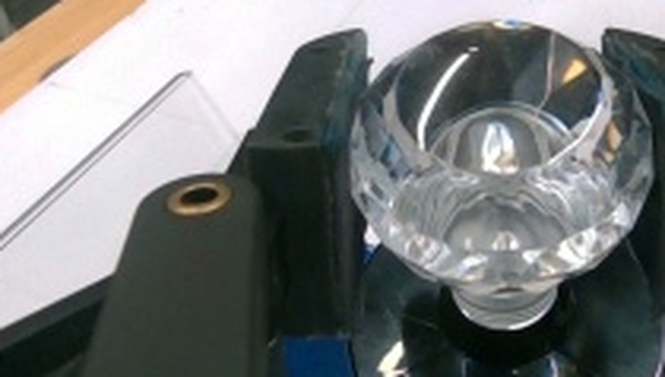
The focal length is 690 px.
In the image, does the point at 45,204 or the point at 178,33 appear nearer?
the point at 45,204

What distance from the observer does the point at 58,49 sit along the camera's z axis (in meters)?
0.508

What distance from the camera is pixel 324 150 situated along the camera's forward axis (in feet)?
0.271

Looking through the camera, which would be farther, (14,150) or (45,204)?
(14,150)

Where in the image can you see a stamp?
[501,169]

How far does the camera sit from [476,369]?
0.325ft

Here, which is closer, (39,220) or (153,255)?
(153,255)

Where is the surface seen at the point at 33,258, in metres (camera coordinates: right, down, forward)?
(-0.093, 0.021, 0.239)

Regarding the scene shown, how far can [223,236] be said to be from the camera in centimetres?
7.6

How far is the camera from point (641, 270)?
99 millimetres

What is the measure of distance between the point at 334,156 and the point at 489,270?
0.077 feet

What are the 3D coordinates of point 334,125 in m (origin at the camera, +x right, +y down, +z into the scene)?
(0.000, -0.008, 0.088)

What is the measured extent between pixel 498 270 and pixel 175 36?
41.4 cm

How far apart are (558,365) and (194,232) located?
55 millimetres

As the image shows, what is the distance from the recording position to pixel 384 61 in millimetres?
408

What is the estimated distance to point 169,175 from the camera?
0.276 metres

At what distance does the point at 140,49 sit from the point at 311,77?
387 mm

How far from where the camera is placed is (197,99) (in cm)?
28.0
